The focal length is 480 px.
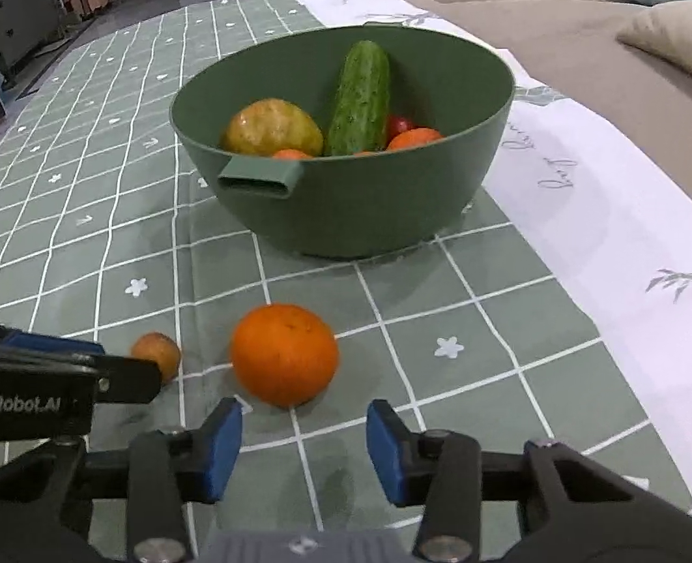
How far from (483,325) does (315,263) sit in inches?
3.76

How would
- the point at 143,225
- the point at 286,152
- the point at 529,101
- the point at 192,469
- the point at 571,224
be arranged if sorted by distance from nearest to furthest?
the point at 192,469
the point at 286,152
the point at 571,224
the point at 143,225
the point at 529,101

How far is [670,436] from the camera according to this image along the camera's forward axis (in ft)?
0.561

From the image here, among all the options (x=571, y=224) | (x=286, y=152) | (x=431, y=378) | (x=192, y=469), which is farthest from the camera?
(x=571, y=224)

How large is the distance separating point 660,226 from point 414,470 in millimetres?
263

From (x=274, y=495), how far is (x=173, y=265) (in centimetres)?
15.4

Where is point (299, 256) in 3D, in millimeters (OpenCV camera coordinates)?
(-26, -14, 269)

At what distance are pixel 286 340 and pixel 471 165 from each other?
4.50 inches

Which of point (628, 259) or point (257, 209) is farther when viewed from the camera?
point (628, 259)

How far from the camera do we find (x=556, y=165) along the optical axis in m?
0.316

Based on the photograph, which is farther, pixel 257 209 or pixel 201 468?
pixel 257 209

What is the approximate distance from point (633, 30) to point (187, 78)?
0.537m

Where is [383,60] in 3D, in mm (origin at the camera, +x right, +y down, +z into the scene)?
(28, -150, 310)

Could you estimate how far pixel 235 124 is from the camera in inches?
10.93

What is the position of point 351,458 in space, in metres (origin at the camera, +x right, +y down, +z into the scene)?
(0.003, 0.069, 0.184)

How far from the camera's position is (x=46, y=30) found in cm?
273.7

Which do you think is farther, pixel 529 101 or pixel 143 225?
pixel 529 101

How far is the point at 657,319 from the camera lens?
0.215m

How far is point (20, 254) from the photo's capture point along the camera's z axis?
0.995ft

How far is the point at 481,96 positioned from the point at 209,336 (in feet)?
0.687

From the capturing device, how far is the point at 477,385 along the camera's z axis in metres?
0.203

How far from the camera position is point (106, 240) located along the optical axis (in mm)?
300

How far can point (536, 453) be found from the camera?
8.4 cm
